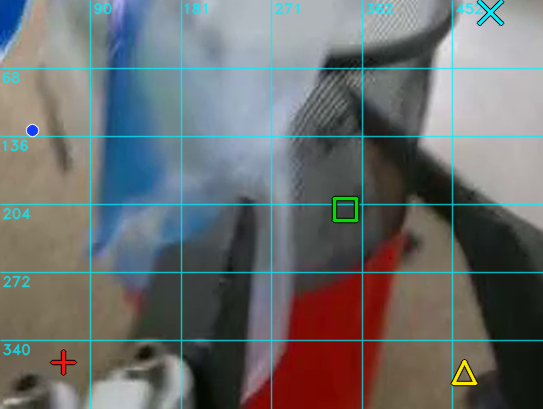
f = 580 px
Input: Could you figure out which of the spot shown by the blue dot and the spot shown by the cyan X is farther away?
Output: spot shown by the blue dot
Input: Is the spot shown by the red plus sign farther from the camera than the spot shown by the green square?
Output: yes
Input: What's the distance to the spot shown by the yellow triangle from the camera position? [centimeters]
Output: 51.6
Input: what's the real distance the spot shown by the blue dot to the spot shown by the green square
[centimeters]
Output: 61.1
